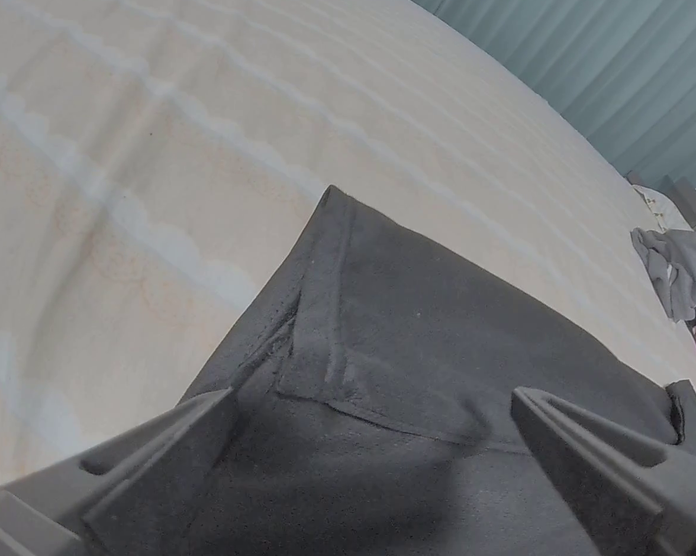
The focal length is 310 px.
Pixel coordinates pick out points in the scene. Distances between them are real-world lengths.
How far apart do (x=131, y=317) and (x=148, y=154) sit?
0.084 meters

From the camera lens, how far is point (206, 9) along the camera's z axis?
0.724 ft

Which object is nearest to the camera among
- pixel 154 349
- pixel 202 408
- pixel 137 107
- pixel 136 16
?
pixel 202 408

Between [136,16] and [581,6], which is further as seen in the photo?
[581,6]

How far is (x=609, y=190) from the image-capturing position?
592mm

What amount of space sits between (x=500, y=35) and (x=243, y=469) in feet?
5.392

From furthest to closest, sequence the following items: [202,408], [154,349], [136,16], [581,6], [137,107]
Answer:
[581,6] → [136,16] → [137,107] → [154,349] → [202,408]

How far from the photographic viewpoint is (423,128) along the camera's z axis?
0.261 metres

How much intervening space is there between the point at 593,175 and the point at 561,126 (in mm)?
290

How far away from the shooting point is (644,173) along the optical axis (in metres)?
1.147

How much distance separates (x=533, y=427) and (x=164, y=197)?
167mm

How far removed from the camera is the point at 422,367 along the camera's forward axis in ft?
0.419

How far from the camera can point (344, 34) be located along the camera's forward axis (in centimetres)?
31.4

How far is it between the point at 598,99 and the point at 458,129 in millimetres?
1448

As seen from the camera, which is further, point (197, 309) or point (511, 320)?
point (511, 320)

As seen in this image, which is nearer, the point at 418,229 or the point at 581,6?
the point at 418,229

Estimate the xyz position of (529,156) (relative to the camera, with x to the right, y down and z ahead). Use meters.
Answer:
(0.258, -0.170, 0.369)

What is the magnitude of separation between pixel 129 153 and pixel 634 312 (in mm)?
515

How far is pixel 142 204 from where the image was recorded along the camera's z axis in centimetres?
12.0

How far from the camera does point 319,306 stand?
0.123m

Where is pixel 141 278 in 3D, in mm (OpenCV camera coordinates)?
(-80, 2, 107)

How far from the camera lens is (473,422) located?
0.124 meters

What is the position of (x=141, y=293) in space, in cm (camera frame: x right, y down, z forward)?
(-7.8, 0.7, 10.5)
